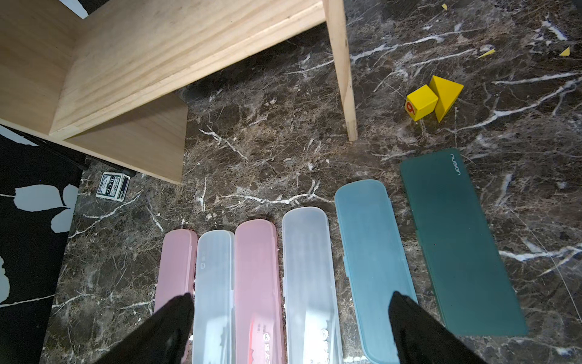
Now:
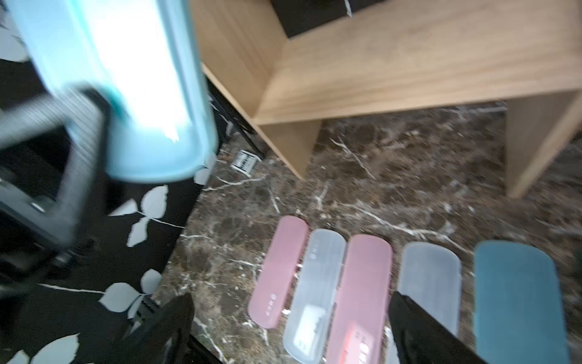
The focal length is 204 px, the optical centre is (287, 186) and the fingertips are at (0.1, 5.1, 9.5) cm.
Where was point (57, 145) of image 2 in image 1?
out of view
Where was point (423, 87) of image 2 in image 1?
[205, 49]
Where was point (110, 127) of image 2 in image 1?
out of view
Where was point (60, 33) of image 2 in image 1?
out of view
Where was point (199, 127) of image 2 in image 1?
out of view
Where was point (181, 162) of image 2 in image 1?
out of view
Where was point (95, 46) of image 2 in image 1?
out of view
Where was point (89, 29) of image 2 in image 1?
out of view
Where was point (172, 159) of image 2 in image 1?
out of view
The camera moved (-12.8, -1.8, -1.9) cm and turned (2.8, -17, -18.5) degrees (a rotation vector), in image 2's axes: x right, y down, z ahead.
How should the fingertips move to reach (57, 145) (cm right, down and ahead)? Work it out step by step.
Match in image 1: out of view, so can't triangulate
Estimated depth ≈ 10.2 cm
Right of the camera ≈ -11.6 cm
Down from the camera ≈ -1.9 cm
Offset = (right, down, depth) - fingertips = (-11.6, -1.9, 10.2) - (0.1, 5.1, 9.5) = (-11.7, -7.0, 0.7) cm
If I closed now, would that point be between the fingertips? no
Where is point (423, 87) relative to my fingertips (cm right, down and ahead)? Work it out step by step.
Match in image 1: (205, 49)
Lens distortion: small
Without the rotation = (205, 49) rotated by (-2.8, 17, 18.5) degrees = (312, 60)
Disparity in x = 312 - 423 = -111 px
Pixels from centre = 312 - 287 = 25 px
Depth = (focal length * move right - pixels from centre * move ahead) / disparity = (204 * (-12.8) - 25 * (-1.9)) / (-111) = (-2611.2 - (-47.5)) / (-111) = -2563.7 / (-111) = 23.1 cm
Right of the camera ≈ 15.3 cm
Down from the camera ≈ -10.5 cm
Offset = (right, down, depth) - fingertips = (15.3, -10.5, 23.1) - (0.1, 5.1, 9.5) = (15.2, -15.6, 13.6) cm
If I closed now, would that point be between the fingertips? no
